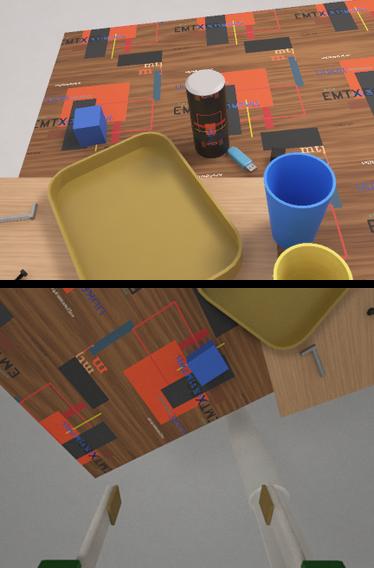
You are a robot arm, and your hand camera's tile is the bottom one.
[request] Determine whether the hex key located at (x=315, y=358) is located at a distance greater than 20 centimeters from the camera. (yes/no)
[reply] Yes
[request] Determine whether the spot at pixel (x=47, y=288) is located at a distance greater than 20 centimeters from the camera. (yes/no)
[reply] Yes
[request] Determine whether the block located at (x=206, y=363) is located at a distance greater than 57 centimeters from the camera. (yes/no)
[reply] No
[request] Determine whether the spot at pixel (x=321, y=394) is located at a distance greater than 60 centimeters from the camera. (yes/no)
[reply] No
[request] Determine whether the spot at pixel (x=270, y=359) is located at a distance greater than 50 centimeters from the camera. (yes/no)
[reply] No
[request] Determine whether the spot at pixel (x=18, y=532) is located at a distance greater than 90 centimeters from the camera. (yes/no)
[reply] Yes
